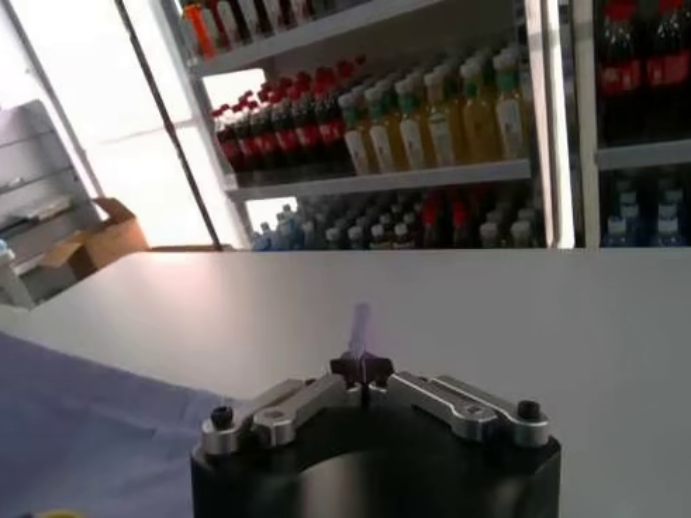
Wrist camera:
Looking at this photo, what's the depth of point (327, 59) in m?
1.42

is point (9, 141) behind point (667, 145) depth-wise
yes

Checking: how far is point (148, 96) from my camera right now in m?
2.36

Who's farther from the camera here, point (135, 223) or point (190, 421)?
point (135, 223)

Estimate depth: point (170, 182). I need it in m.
2.61

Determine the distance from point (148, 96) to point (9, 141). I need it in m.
1.17

